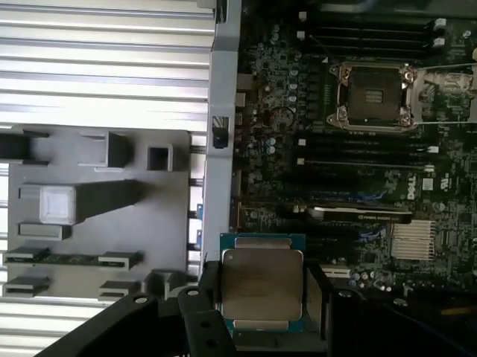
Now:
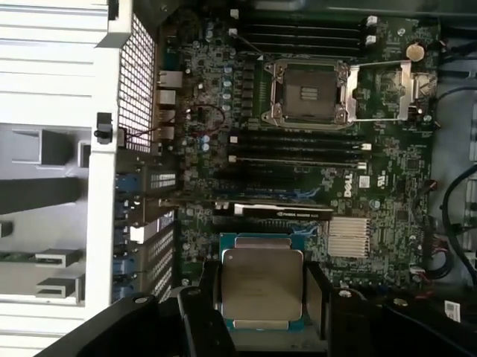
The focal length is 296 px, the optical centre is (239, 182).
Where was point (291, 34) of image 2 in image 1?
[356, 37]
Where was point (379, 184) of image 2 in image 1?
[443, 187]
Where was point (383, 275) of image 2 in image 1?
[446, 277]
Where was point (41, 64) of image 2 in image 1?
[100, 66]
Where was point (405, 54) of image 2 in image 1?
[471, 57]
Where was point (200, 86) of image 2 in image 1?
[267, 89]
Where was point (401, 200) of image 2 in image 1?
[464, 202]
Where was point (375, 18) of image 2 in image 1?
[444, 20]
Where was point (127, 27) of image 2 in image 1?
[236, 31]
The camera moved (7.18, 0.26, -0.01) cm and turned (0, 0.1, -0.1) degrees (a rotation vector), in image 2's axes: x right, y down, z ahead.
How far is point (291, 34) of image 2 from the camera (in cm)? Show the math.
Same point in image 1: (356, 37)
Lens distortion: small
Corrected for the turn = (356, 37) rotated by (0, -0.1, 0.1) degrees = (356, 37)
Shift in x = 356 - 291 = 65 px
Pixels from centre = 356 - 239 = 117 px
Depth = (focal length · move right - pixels from centre · move ahead) / shift = (296 · 7.18 - 117 · (-0.01)) / 65 = (2125.28 - (-1.17)) / 65 = 2126.45 / 65 = 32.7 cm
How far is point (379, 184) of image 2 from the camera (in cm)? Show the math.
Same point in image 1: (443, 187)
Lens distortion: small
Corrected for the turn = (443, 187) rotated by (0, -0.1, 0.1) degrees = (442, 187)
Shift in x = 442 - 379 = 63 px
Pixels from centre = 442 - 239 = 203 px
Depth = (focal length · move right - pixels from centre · move ahead) / shift = (296 · 7.18 - 203 · (-0.01)) / 63 = (2125.28 - (-2.03)) / 63 = 2127.31 / 63 = 33.8 cm
